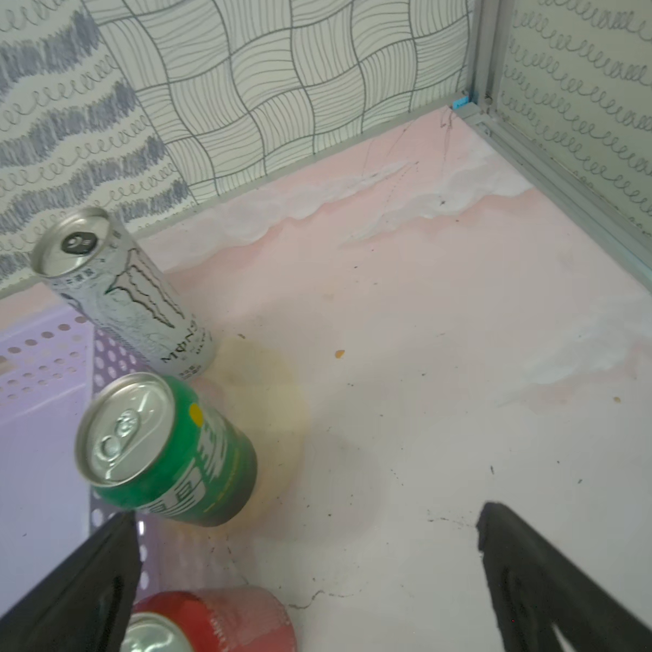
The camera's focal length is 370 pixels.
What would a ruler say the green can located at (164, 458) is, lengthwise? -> 11 centimeters.
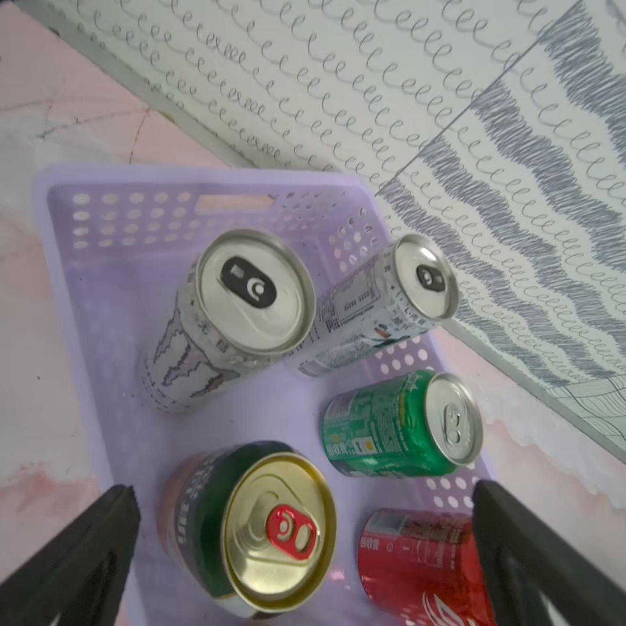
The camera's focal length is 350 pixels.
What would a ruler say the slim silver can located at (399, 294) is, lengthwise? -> 15 centimeters.
